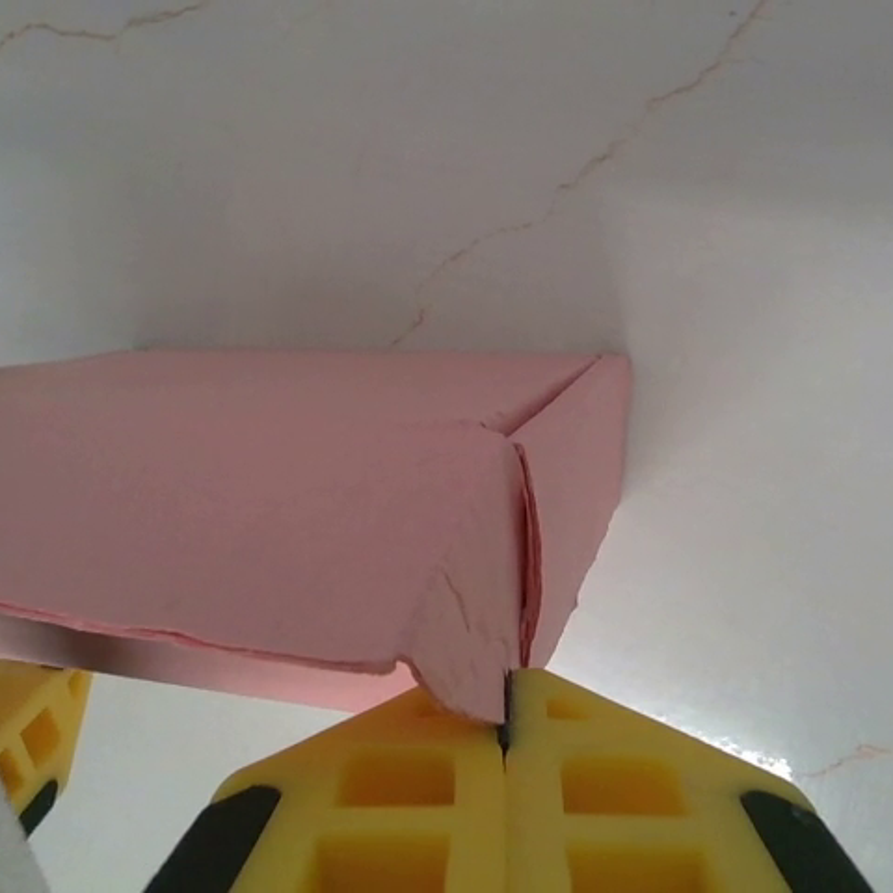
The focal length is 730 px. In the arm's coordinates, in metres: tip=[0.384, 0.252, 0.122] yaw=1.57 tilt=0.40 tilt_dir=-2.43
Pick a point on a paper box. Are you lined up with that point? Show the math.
Paper box: pixel (186, 521)
Where the gripper would land: (610, 514)
Gap right in the picture ≈ -0.036 m
Gap up in the picture ≈ 0.026 m
Picture right, in the arm's axes = (cos(yaw), sin(yaw)) = (cos(1.57), sin(1.57)) = (0.001, 1.000)
Picture up, in the arm's axes = (-sin(yaw), cos(yaw)) = (-1.000, 0.001)
Move = gap right × picture right + gap up × picture up = -0.036 × (0.001, 1.000) + 0.026 × (-1.000, 0.001) = (-0.026, -0.036) m
Goal = tip + move = (0.384, 0.252) + (-0.026, -0.036) = (0.358, 0.216) m
Length of the move = √((-0.026)² + (-0.036)²) = 0.044 m
Lined up (within 0.02 m)? 0.044 ≥ 0.02, so no
